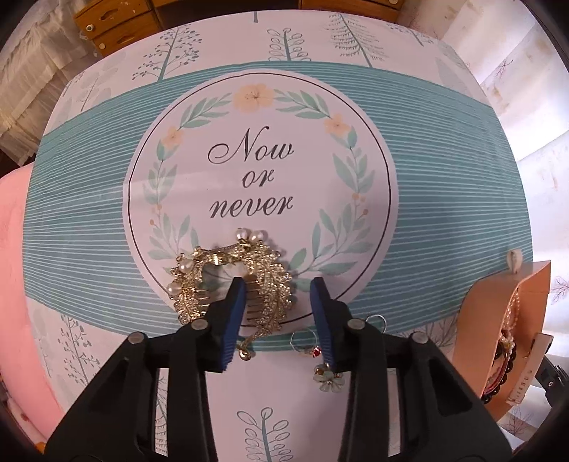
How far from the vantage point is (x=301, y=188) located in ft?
0.444

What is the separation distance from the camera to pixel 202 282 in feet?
0.410

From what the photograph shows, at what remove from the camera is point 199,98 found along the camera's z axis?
0.490 ft

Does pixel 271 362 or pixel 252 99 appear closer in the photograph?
pixel 271 362

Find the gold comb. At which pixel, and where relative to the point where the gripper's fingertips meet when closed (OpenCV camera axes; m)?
[199, 273], offset (-0.047, -0.005, -0.008)

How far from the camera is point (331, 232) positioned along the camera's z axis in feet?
0.429

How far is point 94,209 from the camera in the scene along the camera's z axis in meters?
0.135

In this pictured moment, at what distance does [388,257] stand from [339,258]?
0.113 feet

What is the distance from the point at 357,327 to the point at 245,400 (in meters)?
0.105

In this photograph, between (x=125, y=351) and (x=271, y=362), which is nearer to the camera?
(x=125, y=351)

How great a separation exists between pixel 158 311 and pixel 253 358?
2.74 inches

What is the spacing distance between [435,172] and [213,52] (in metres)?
0.230

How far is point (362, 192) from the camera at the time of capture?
0.135m

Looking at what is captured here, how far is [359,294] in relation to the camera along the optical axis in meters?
0.124

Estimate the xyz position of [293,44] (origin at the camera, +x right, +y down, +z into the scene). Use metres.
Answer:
(0.015, -0.176, 0.161)

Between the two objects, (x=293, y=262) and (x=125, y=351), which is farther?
(x=293, y=262)

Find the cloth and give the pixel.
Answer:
(89, 213)

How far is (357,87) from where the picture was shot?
15.1 centimetres

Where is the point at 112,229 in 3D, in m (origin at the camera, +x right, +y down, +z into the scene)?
(-0.128, 0.005, 0.132)
